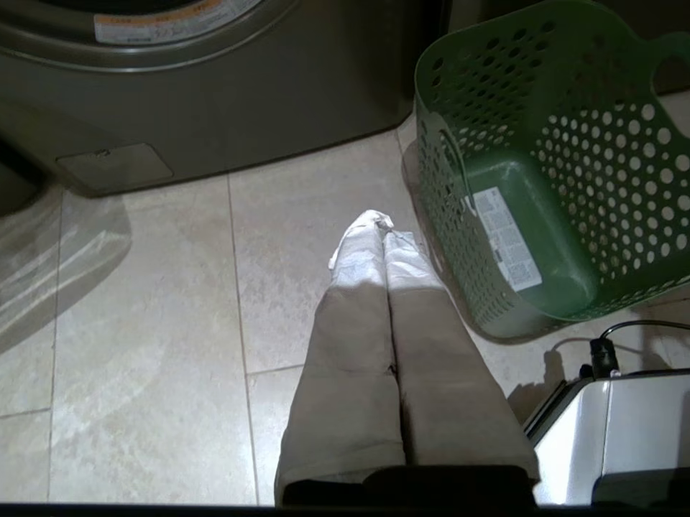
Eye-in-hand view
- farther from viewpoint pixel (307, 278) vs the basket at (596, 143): Pixel (307, 278)
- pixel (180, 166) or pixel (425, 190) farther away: Pixel (180, 166)
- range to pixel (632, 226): 64.9 cm
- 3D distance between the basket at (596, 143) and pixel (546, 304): 26.4 cm
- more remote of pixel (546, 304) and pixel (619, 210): Pixel (546, 304)
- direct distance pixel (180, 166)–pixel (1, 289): 40.8 cm
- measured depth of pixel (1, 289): 85.4 cm
